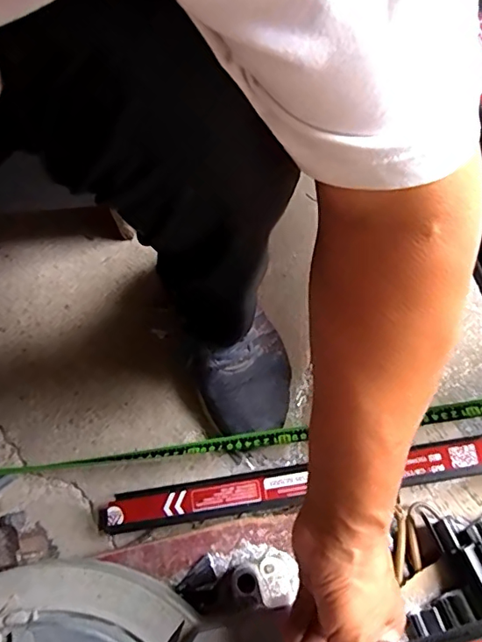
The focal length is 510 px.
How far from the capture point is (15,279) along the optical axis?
2.303 ft

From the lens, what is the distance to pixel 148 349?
0.65 meters

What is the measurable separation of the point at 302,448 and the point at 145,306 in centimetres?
26.9

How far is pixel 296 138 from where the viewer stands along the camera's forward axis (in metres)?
0.20

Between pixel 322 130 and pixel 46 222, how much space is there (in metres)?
0.60

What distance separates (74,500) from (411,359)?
448 mm

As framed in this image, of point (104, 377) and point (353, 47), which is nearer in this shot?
point (353, 47)

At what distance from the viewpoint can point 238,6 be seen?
14.3cm

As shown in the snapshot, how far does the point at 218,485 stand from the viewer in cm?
54.2

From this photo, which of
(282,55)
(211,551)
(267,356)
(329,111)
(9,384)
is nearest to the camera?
(282,55)

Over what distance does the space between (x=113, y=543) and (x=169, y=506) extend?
8.0 cm

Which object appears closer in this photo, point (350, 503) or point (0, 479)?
point (350, 503)

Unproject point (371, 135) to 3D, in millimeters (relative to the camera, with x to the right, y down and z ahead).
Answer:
(48, -69, 190)

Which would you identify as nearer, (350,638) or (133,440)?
(350,638)

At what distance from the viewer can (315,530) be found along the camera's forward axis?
0.35 m

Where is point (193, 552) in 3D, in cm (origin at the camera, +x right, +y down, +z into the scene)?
(-4.8, 23.4, 51.7)

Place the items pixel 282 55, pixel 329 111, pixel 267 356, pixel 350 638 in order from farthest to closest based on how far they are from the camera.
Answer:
pixel 267 356
pixel 350 638
pixel 329 111
pixel 282 55

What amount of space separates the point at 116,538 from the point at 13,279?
1.207 ft

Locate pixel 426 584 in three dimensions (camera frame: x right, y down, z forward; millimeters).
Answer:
(181, 258, 493)

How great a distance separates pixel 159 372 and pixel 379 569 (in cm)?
36.8

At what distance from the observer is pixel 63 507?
576 mm

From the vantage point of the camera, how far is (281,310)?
2.153 ft

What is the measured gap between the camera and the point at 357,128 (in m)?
0.19
